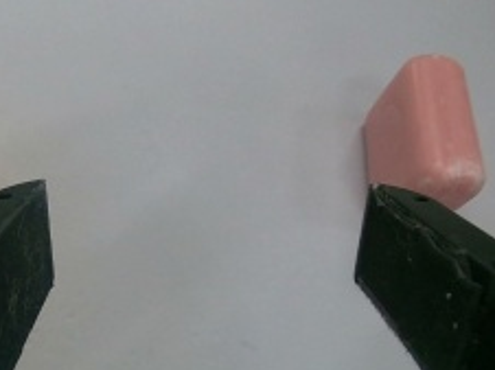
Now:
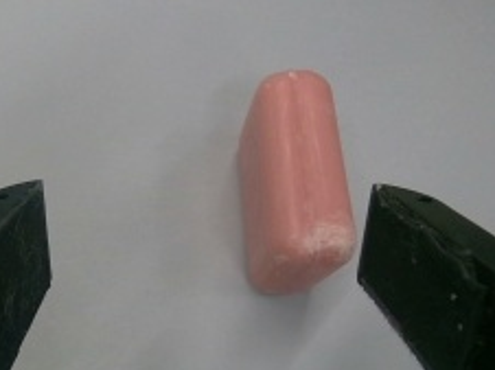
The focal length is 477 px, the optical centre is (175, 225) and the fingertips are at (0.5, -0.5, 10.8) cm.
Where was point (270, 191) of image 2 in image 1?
[414, 135]
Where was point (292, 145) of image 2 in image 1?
[436, 103]
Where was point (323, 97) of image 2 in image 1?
[459, 77]
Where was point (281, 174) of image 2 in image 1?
[426, 123]
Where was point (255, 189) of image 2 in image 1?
[391, 141]
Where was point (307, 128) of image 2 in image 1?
[448, 94]
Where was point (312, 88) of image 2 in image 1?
[451, 69]
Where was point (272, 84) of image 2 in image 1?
[417, 62]
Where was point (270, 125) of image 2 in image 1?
[415, 89]
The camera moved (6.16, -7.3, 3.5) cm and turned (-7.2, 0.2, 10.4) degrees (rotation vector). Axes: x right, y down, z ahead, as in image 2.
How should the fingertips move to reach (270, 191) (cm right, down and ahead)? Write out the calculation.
Same point in image 1: (414, 135)
Lens distortion: small
Without the rotation = (414, 135) rotated by (7.2, -0.2, -10.4) degrees = (395, 28)
Parallax in y = 28 − 191 = -163 px
Pixels from centre = 28 − 225 = -197 px
Depth = (focal length × move down − pixels from centre × move ahead) ÷ parallax = (477 × (-7.3) − (-197) × 3.5) ÷ (-163) = (-3482.1 − (-689.5)) ÷ (-163) = -2792.6 ÷ (-163) = 17.1 cm
Right of the camera = (x − centre x) × depth ÷ focal length = (270 − 175) × 17.1 ÷ 477 = 3.4 cm
Down from the camera = (y − centre y) × depth ÷ focal length = (191 − 225) × 17.1 ÷ 477 = -1.2 cm
From the fingertips = (right, down, depth) − fingertips = (3.4, -1.2, 17.1) − (0.5, -0.5, 10.8) = (2.9, -0.7, 6.3) cm
Is that point where the fingertips would close? no
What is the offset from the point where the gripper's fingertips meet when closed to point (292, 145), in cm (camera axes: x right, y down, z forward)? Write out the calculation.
Same point in image 1: (436, 103)
Lens distortion: small
Without the rotation = (436, 103) rotated by (7.2, -0.2, -10.4) degrees = (413, -11)
Parallax in y = -11 − 145 = -156 px
Pixels from centre = -11 − 225 = -236 px
Depth = (focal length × move down − pixels from centre × move ahead) ÷ parallax = (477 × (-7.3) − (-236) × 3.5) ÷ (-156) = (-3482.1 − (-826)) ÷ (-156) = -2656.1 ÷ (-156) = 17.0 cm
Right of the camera = (x − centre x) × depth ÷ focal length = (292 − 175) × 17.0 ÷ 477 = 4.2 cm
Down from the camera = (y − centre y) × depth ÷ focal length = (145 − 225) × 17.0 ÷ 477 = -2.9 cm
From the fingertips = (right, down, depth) − fingertips = (4.2, -2.9, 17.0) − (0.5, -0.5, 10.8) = (3.7, -2.4, 6.2) cm
Is that point where the fingertips would close? no
